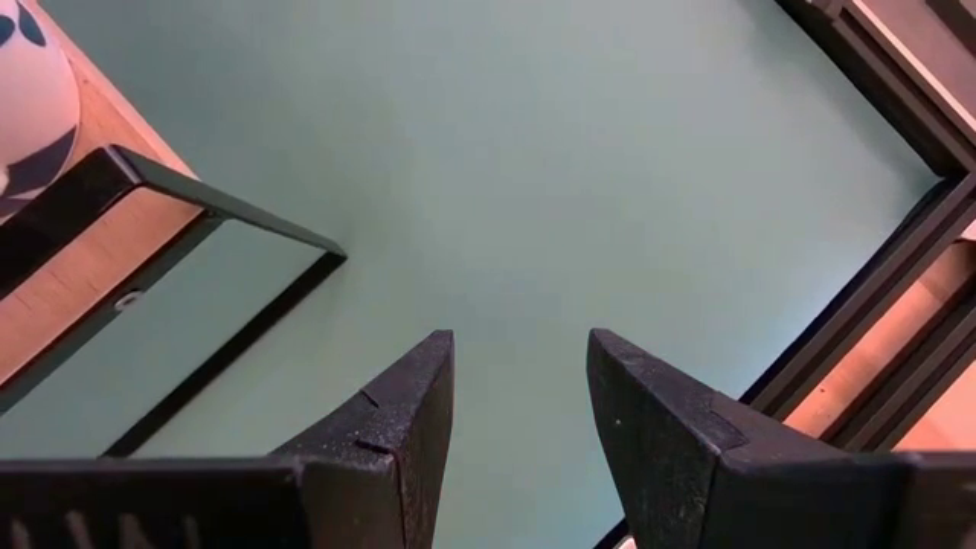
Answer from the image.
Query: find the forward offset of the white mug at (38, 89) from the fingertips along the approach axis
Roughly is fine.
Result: 3 cm
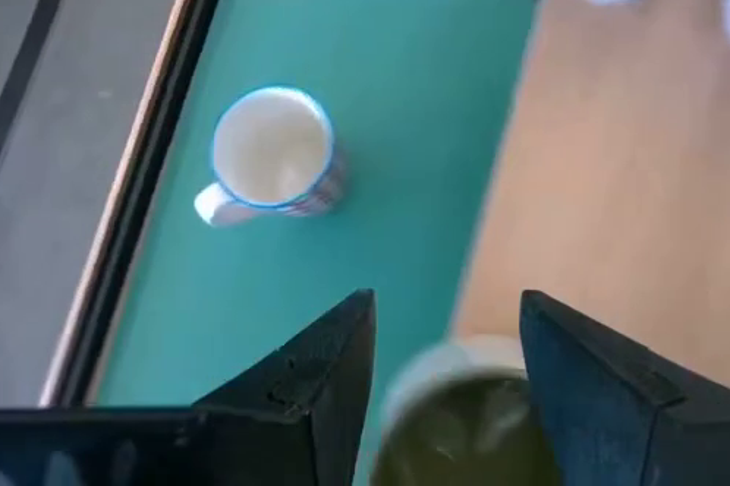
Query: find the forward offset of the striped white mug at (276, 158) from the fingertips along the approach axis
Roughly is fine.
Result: 23 cm
